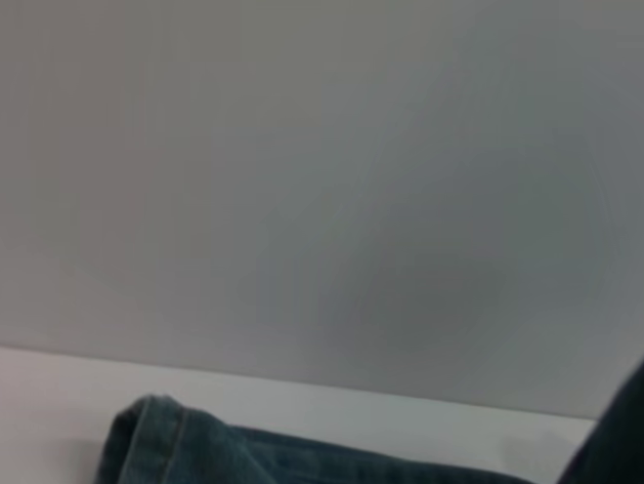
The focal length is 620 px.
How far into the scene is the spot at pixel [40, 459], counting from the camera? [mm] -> 290 millimetres
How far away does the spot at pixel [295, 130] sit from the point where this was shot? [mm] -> 330 millimetres
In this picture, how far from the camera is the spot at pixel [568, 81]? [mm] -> 352 millimetres
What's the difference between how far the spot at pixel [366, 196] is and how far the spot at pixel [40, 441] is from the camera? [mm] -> 61 millimetres
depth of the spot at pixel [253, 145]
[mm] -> 328 millimetres
